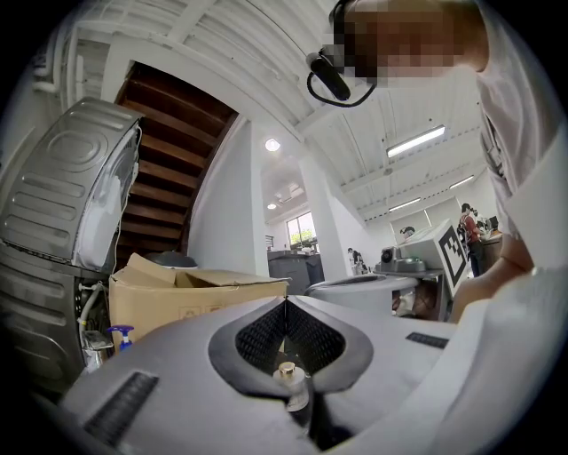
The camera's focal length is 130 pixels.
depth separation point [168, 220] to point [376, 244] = 3.5 m
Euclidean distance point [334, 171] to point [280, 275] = 2.4 m
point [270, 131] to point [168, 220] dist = 1.8 m
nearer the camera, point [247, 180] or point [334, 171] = point [247, 180]
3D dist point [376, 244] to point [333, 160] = 4.5 m
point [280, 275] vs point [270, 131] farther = point [270, 131]
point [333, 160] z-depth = 2.3 m
